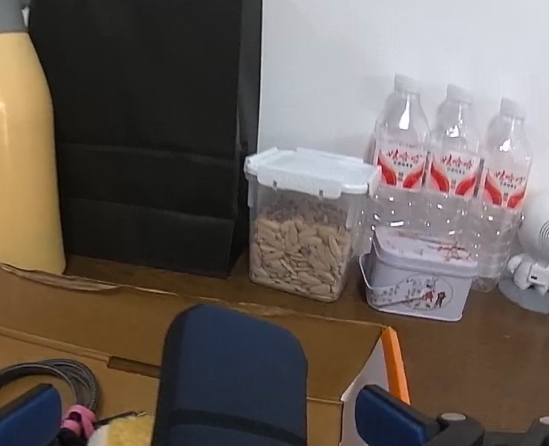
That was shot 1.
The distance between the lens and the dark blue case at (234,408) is 6.9 inches.
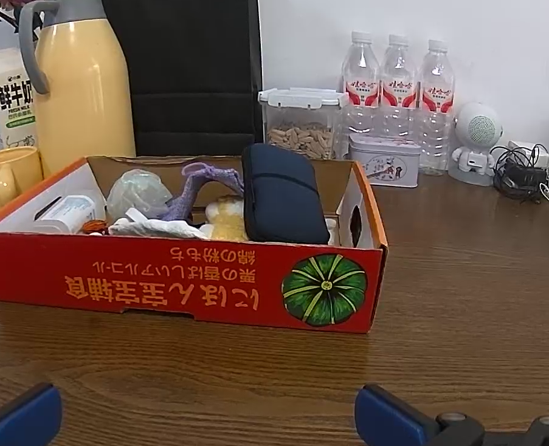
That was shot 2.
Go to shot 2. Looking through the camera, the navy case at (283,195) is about 14.8 inches away.
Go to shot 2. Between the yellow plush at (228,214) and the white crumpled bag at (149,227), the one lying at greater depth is the yellow plush.
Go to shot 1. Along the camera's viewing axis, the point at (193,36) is 15.7 inches out.
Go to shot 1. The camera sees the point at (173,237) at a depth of 18.3 inches.
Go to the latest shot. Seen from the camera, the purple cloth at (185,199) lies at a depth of 15.4 inches.
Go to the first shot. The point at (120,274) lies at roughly 18.2 inches from the camera.
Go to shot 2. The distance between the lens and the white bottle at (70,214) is 14.5 inches.
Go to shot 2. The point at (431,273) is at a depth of 16.5 inches.
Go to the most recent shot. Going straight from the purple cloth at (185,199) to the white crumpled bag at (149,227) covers 3.2 inches.
